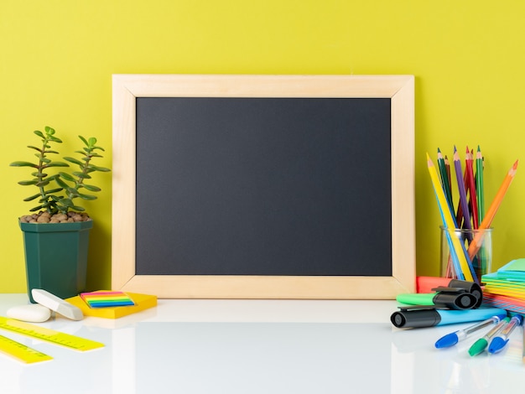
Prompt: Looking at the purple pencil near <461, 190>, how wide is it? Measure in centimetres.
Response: 0.8 cm

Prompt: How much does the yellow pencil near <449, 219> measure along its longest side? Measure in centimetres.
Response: 16.3 cm

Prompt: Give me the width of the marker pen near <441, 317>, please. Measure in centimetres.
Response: 1.7 cm

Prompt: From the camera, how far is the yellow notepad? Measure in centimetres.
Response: 102.3 cm

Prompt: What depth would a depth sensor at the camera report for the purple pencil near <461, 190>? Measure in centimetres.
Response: 110.4 cm

